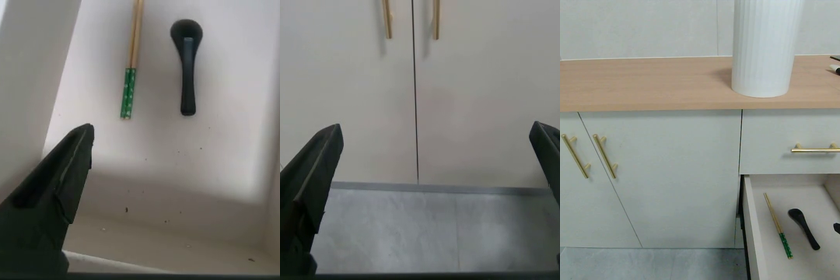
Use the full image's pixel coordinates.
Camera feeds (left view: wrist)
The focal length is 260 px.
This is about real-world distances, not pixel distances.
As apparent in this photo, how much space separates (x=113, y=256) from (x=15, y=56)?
21.5cm

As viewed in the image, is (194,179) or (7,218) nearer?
(7,218)

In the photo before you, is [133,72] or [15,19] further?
[133,72]

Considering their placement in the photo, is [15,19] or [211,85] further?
[211,85]

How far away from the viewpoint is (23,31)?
0.273 meters

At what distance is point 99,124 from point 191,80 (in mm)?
144

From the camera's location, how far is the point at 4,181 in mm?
300

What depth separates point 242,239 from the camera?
1.090ft

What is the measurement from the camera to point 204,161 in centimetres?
35.2

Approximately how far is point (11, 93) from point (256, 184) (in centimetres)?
32.2

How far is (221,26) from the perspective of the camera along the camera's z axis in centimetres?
36.1

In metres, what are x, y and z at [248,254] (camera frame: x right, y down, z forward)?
(0.131, 0.139, 0.294)

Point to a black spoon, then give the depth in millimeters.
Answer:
[187, 66], 351 millimeters

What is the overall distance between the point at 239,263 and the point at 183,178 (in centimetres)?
12.7

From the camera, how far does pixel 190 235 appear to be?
1.103 feet

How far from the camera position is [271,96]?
0.356 metres

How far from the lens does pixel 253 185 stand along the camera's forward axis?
34.2 centimetres

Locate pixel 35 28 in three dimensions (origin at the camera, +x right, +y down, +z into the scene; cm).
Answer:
(-11.2, -12.1, 29.0)
